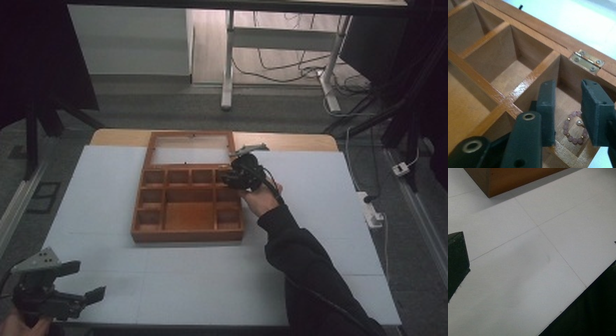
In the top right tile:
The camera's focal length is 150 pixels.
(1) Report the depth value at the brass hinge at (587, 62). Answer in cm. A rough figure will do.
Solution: 12
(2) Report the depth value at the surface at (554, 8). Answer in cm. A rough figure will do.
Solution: 23
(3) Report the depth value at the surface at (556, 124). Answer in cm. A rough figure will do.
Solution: 14
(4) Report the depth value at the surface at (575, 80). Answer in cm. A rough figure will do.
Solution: 14
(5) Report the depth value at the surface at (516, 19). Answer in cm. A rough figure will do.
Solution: 16
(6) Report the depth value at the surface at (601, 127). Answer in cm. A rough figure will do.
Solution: 7
